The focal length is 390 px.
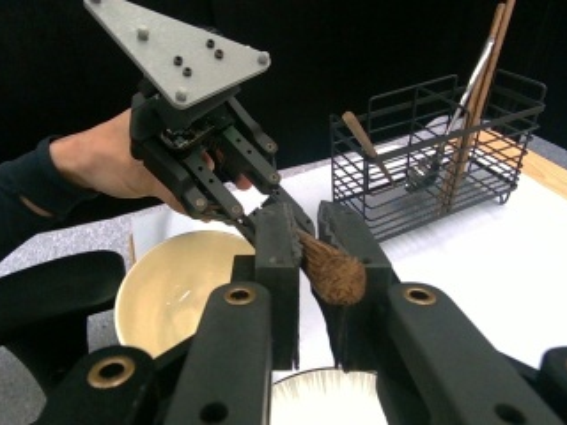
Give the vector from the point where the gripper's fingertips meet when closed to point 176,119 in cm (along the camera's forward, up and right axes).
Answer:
(11.8, 6.3, -7.0)

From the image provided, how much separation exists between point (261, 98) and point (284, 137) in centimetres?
16.5

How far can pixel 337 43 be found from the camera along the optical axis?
117.8 centimetres

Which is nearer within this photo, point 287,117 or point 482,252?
point 482,252

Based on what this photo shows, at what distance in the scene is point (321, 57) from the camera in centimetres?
118.8

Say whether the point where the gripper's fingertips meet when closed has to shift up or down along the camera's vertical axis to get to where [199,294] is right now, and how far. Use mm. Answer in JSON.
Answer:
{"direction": "down", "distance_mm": 65}

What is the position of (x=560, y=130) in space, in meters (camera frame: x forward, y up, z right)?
(1.337, 0.282, 0.945)

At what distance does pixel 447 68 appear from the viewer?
4.502ft

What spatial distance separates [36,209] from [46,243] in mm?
1394

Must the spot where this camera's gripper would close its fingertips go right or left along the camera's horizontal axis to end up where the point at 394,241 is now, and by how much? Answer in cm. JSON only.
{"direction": "right", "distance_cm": 12.0}

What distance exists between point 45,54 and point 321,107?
0.802 m

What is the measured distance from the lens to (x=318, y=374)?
0.284 metres

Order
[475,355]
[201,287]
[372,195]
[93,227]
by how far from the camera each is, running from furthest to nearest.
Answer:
[93,227] > [372,195] > [201,287] > [475,355]

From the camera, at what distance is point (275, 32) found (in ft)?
3.601

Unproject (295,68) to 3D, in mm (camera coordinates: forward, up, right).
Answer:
(1178, 442, 34)

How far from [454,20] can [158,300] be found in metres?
1.353

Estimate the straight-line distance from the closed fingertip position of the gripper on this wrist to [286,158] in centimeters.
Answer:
127.0

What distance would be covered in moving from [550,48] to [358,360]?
1.552 m

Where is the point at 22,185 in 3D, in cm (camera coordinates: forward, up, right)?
(29.7, 2.2, -20.8)

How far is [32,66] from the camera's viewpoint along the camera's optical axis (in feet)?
2.945

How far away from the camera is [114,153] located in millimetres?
272

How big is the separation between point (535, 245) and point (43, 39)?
1048mm

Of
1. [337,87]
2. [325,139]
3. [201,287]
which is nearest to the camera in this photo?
[201,287]

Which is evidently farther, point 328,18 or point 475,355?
point 328,18

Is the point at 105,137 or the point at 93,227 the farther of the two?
the point at 93,227

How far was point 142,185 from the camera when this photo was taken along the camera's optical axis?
27.8 cm

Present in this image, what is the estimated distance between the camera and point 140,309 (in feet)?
0.960
